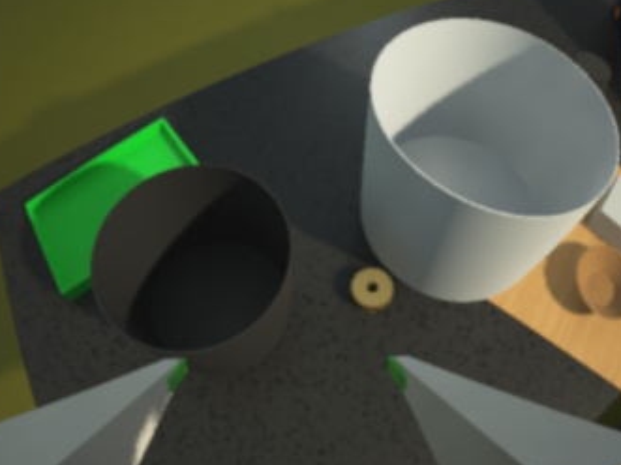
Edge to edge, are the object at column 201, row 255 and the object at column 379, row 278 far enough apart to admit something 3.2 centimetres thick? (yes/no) yes
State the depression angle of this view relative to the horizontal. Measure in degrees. 62°
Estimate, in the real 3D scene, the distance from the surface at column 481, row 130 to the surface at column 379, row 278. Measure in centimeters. 23.3 centimetres
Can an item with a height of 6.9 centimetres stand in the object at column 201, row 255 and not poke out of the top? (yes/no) yes
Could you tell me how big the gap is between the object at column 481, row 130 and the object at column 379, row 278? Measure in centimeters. 0.9 centimetres
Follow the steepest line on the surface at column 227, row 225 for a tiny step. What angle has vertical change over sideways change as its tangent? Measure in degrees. 85°
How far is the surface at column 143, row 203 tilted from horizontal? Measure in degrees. 87°
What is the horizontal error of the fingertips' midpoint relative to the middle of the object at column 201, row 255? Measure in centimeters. 15.1 centimetres
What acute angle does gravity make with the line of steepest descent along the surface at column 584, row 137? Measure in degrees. 1°
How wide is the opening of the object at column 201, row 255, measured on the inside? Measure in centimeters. 16.2 centimetres
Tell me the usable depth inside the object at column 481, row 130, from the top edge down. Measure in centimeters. 17.8 centimetres
